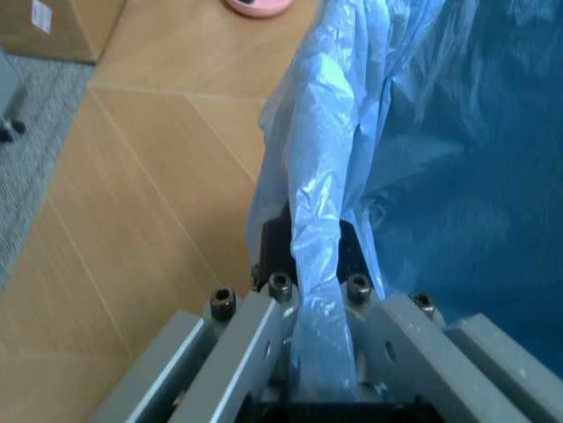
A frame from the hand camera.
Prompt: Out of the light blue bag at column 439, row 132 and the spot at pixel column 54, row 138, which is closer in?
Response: the light blue bag at column 439, row 132

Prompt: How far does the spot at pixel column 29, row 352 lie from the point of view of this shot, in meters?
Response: 0.401 meters

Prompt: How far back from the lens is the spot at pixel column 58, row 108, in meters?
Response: 0.570 meters

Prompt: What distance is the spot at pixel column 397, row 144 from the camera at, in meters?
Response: 0.223 meters

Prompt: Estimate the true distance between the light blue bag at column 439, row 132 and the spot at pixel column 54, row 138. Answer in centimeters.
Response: 64.4 centimeters

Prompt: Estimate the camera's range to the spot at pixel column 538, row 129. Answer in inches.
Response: 7.3 inches

